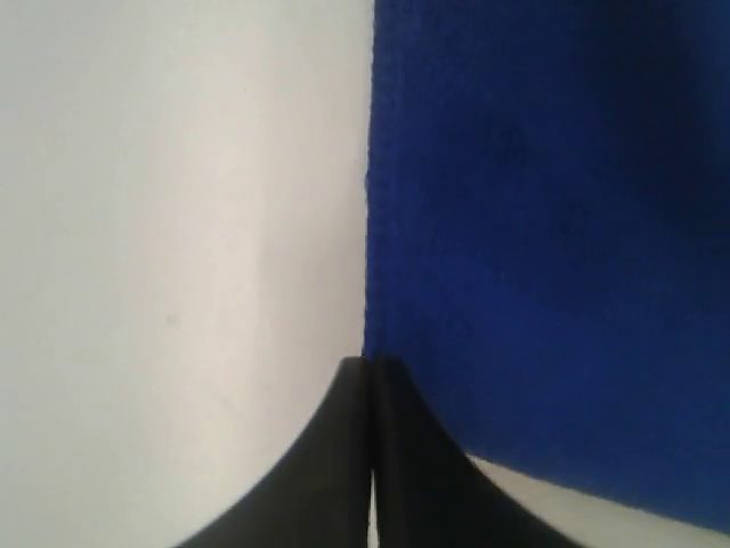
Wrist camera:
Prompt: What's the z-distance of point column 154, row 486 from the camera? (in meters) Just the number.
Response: 0.174

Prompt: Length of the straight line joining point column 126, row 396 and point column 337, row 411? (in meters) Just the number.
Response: 0.104

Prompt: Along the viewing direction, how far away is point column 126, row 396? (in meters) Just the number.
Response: 0.169

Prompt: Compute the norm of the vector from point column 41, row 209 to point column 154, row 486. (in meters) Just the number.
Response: 0.089

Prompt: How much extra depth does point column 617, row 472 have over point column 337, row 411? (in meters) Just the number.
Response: 0.064

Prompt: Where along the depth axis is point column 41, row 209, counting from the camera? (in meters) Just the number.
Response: 0.160

